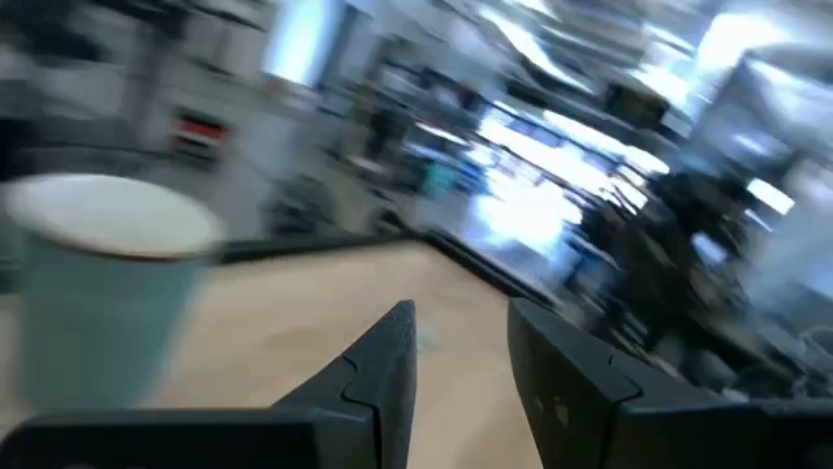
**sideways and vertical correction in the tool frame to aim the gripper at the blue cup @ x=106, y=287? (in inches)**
left 6.6 inches, down 1.5 inches

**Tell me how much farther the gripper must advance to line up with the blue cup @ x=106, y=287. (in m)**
0.092 meters

